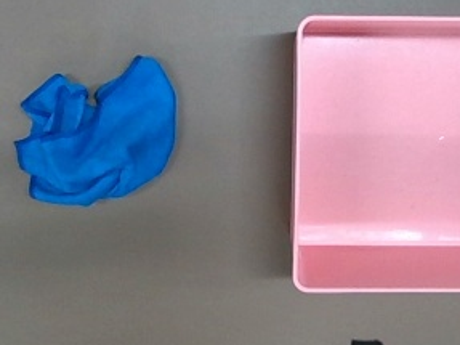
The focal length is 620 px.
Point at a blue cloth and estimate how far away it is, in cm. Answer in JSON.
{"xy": [85, 153], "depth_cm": 60.6}
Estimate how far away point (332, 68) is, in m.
0.62
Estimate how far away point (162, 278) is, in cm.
65.6
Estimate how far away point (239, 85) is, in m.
0.62
